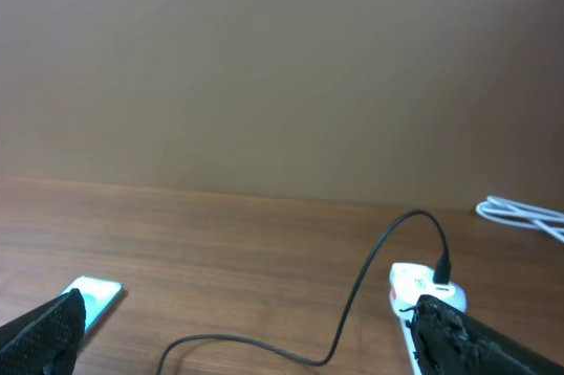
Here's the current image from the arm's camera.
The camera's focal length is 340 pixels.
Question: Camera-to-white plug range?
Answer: 36.3 centimeters.

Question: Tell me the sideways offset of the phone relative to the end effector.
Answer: Left 18.6 centimeters.

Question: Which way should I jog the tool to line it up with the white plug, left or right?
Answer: Right.

